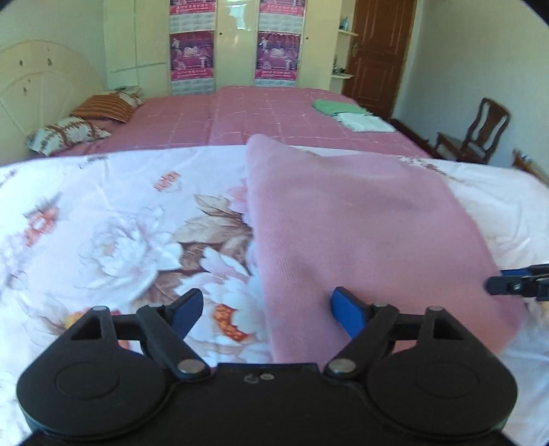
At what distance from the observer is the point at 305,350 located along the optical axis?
5.23 inches

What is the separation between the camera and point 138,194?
9.89 inches

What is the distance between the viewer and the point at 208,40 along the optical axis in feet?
5.371

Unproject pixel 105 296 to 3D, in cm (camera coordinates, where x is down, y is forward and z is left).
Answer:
(4.9, 16.6, 12.6)

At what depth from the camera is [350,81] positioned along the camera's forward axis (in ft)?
8.009

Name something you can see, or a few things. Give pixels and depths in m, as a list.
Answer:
- door [377,55]: 2.228 m
- pink checked cover [275,117]: 1.115 m
- floral bedspread [120,223]: 0.220 m
- pink knit garment [364,233]: 0.181 m
- wooden chair [477,134]: 1.682 m

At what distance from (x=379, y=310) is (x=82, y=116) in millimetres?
1597

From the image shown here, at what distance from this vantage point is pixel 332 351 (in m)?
0.129

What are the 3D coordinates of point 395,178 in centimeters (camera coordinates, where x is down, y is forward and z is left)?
(-6.1, 25.4, -14.0)

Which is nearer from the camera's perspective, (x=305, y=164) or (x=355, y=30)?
(x=305, y=164)

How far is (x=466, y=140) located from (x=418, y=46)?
138.6cm

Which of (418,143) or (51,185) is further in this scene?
(418,143)

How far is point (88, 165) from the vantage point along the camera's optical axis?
0.935ft

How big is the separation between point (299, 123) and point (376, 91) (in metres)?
2.242

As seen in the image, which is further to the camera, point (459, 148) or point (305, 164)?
point (459, 148)

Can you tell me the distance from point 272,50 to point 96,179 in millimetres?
2155

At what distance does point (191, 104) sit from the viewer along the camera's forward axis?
1.383 meters

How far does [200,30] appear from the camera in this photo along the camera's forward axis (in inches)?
61.04
